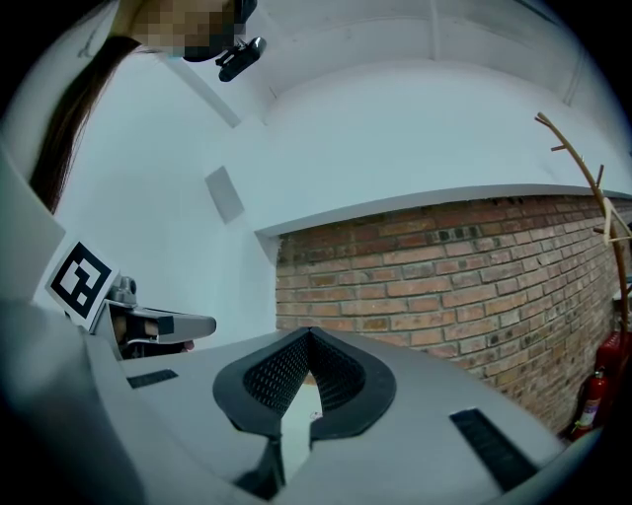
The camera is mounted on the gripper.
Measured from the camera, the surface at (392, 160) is 17.3 in away.
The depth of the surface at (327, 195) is 19.9 in.
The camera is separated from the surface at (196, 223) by 20.1 in.
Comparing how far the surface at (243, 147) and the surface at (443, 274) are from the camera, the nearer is the surface at (443, 274).
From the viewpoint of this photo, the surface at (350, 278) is 21.6 in away.
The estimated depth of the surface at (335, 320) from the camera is 20.7 in.
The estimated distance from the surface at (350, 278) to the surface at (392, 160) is 18.0 in.
